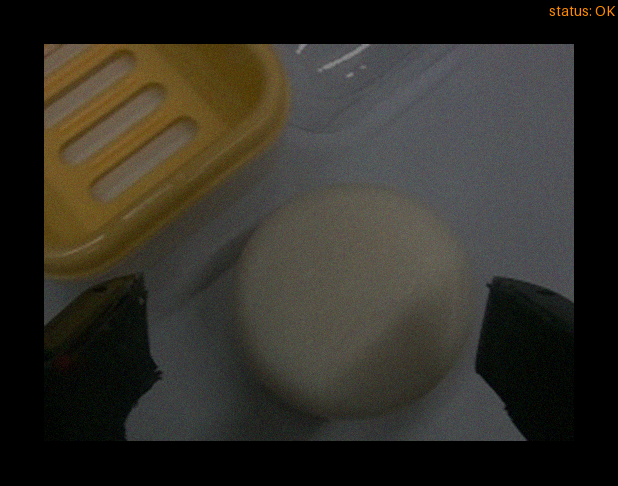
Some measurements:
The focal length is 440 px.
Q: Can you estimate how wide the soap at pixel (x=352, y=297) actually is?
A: ~6.1 cm
